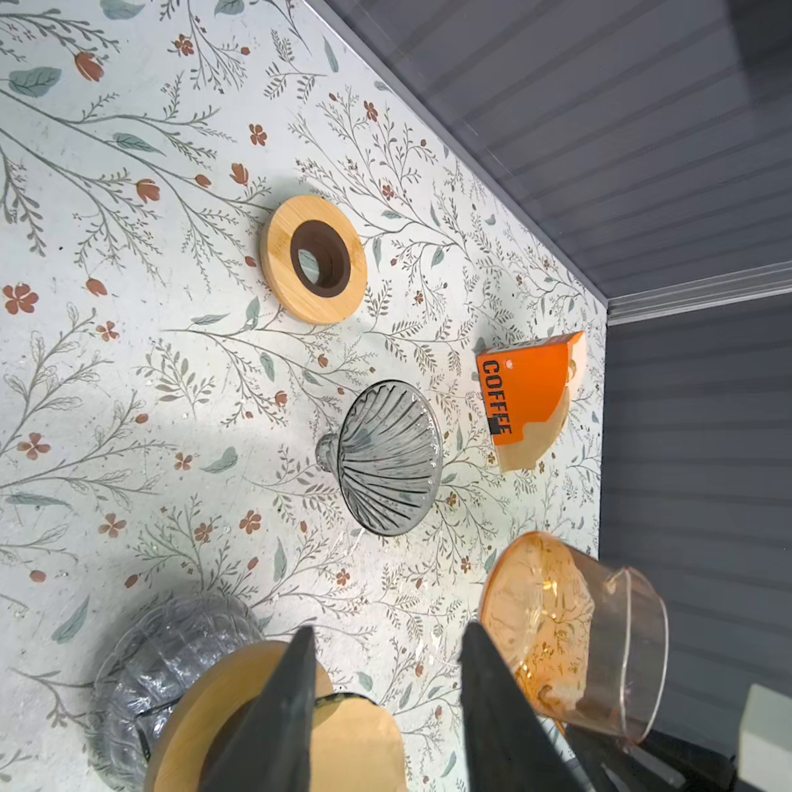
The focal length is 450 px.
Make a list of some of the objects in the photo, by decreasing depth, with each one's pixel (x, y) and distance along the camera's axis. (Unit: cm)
orange coffee filter packet: [528, 389]; 51.7 cm
wooden ring: [313, 261]; 39.8 cm

